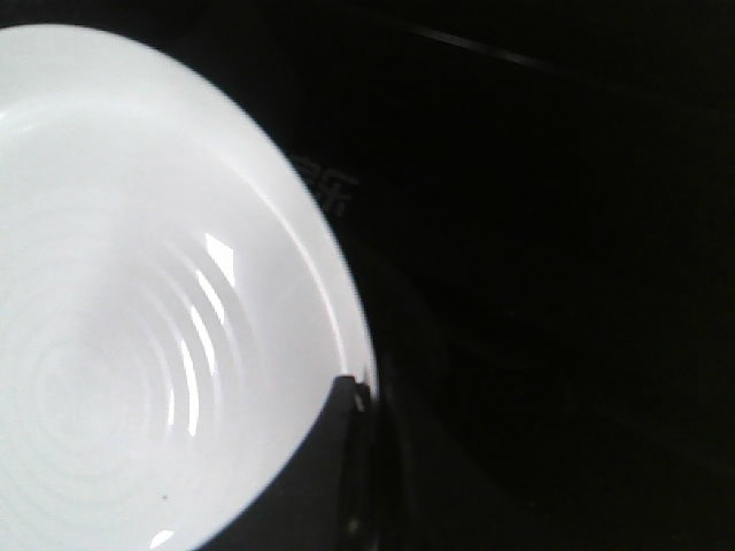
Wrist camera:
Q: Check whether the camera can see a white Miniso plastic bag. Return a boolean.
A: False
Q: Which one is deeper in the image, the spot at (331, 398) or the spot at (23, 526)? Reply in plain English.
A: Farther: the spot at (23, 526)
